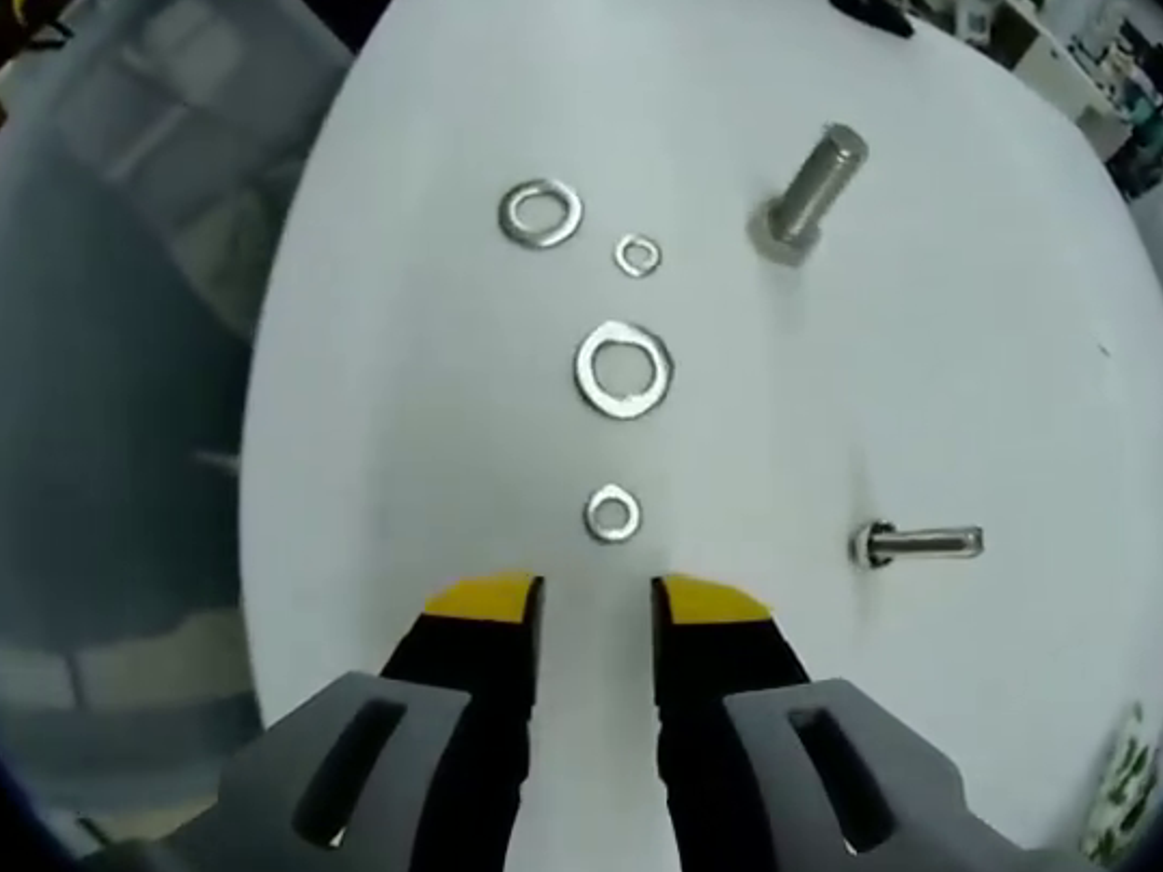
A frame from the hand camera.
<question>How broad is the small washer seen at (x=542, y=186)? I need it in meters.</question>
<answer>My estimate is 0.034 meters.</answer>
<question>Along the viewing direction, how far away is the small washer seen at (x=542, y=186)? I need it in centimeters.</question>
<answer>Roughly 18.6 centimeters from the viewpoint.</answer>
